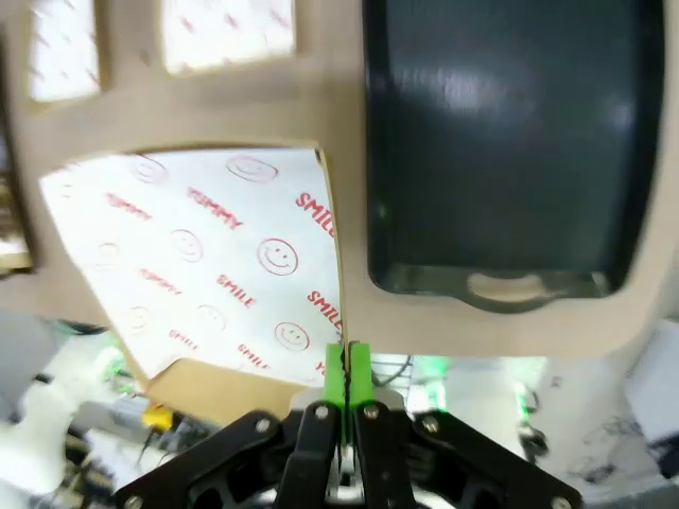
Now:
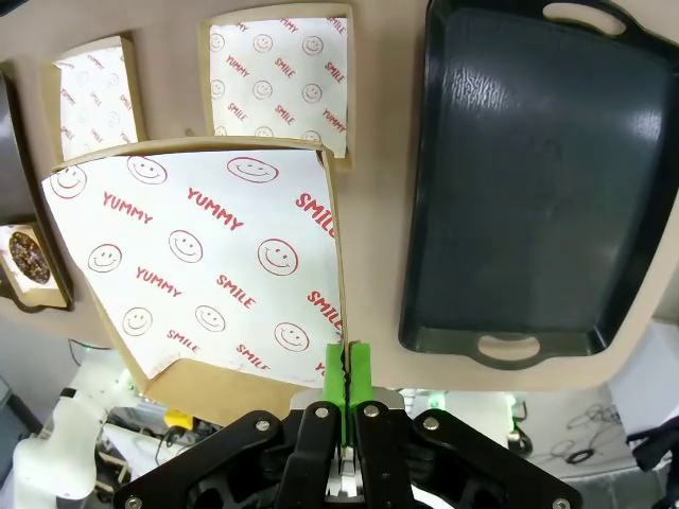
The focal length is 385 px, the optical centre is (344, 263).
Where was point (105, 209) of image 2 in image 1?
moved
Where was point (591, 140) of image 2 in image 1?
[557, 26]
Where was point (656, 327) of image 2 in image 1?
[672, 327]
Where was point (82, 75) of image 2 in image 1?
[56, 21]
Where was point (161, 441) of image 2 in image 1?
[142, 448]
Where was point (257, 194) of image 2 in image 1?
moved
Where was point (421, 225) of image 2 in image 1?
[380, 123]
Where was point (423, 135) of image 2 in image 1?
[369, 19]
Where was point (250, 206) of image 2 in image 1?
moved
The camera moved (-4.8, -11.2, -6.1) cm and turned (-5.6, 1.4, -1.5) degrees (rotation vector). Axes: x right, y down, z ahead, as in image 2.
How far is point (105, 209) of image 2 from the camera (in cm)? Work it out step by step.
Match in image 1: it moved, so can't triangulate
Depth by eye ~ 14.0 cm
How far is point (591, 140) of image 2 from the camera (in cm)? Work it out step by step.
Match in image 1: (557, 26)
Lens distortion: too large to triangulate
Depth by eye ~ 30.2 cm
